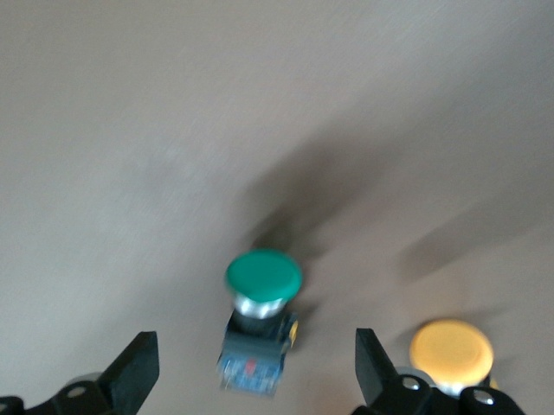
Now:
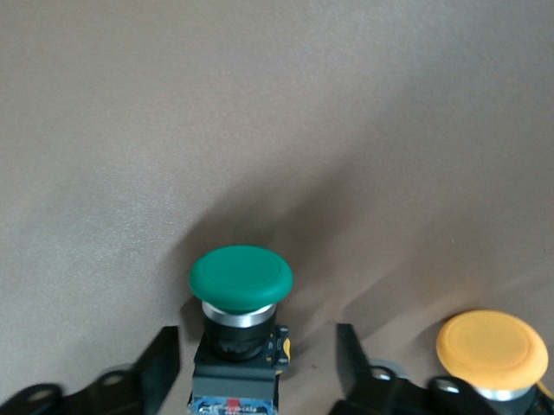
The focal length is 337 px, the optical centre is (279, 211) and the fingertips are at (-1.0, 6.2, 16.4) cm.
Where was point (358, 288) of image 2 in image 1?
[354, 291]
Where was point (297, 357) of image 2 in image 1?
[302, 337]
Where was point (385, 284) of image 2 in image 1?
[376, 291]
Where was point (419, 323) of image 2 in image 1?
[401, 325]
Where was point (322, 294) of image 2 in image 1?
[325, 292]
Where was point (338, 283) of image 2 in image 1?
[338, 285]
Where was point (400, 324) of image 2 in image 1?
[385, 324]
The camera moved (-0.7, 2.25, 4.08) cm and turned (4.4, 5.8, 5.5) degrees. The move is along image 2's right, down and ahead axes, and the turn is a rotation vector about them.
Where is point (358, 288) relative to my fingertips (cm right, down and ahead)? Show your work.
In image 1: (354, 291)
Lens distortion: small
Without the rotation = (354, 291) rotated by (-4.4, -5.8, -5.5) degrees = (329, 311)
Shift in x = 329 − 358 = -29 px
Pixels from centre = 329 − 279 = 50 px
Depth = (focal length × move right − pixels from centre × move ahead) / shift = (337 × (-0.7) − 50 × 4.08) / (-29) = (-235.9 − 204) / (-29) = -439.9 / (-29) = 15.2 cm
Right of the camera = (x − centre x) × depth / focal length = (358 − 279) × 15.2 / 337 = 3.6 cm
Down from the camera = (y − centre y) × depth / focal length = (288 − 211) × 15.2 / 337 = 3.5 cm
From the fingertips = (right, down, depth) − fingertips = (3.6, 3.5, 15.2) − (-1.0, 6.2, 16.4) = (4.6, -2.7, -1.2) cm
Between the fingers? no
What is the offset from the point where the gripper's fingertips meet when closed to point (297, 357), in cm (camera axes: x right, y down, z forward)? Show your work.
In image 1: (302, 337)
Lens distortion: small
Without the rotation = (302, 337) rotated by (-4.4, -5.8, -5.5) degrees = (282, 366)
Shift in x = 282 − 297 = -15 px
Pixels from centre = 282 − 279 = 3 px
Depth = (focal length × move right − pixels from centre × move ahead) / shift = (337 × (-0.7) − 3 × 4.08) / (-15) = (-235.9 − 12.24) / (-15) = -248.14 / (-15) = 16.5 cm
Right of the camera = (x − centre x) × depth / focal length = (297 − 279) × 16.5 / 337 = 0.9 cm
Down from the camera = (y − centre y) × depth / focal length = (357 − 211) × 16.5 / 337 = 7.1 cm
From the fingertips = (right, down, depth) − fingertips = (0.9, 7.1, 16.5) − (-1.0, 6.2, 16.4) = (1.9, 0.9, 0.1) cm
Between the fingers? maybe
